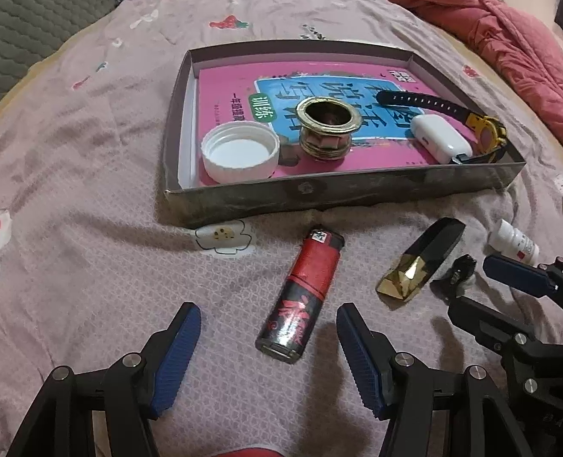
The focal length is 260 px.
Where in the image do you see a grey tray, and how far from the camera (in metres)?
[318,196], 0.145 metres

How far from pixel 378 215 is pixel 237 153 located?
0.325ft

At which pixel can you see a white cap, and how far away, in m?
(239,153), 0.161 m

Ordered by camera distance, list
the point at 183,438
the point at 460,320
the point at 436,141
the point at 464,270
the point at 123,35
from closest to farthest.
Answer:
the point at 183,438
the point at 460,320
the point at 464,270
the point at 436,141
the point at 123,35

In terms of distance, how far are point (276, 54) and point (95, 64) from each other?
296 mm

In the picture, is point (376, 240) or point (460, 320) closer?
point (460, 320)

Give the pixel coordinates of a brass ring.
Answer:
[328, 125]

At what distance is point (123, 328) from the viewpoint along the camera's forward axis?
0.109 m

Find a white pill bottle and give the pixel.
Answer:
(514, 240)

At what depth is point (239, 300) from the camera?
0.129 m

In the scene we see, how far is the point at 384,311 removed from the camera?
0.135 meters

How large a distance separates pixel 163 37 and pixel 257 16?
0.183 m

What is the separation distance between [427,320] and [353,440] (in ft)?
0.260

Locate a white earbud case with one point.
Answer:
(439,138)

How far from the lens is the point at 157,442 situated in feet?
0.277

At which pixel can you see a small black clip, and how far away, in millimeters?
(457, 272), 141 millimeters

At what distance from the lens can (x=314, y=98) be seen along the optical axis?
0.164 metres

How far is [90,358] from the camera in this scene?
0.099m

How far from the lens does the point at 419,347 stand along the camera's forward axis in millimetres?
122

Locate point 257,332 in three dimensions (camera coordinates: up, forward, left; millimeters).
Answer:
(-51, 121, 12)

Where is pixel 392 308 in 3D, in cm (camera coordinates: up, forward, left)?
(-4.5, 13.6, -6.3)

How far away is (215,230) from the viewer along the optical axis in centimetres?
13.8

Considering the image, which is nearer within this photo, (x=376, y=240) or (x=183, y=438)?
(x=183, y=438)
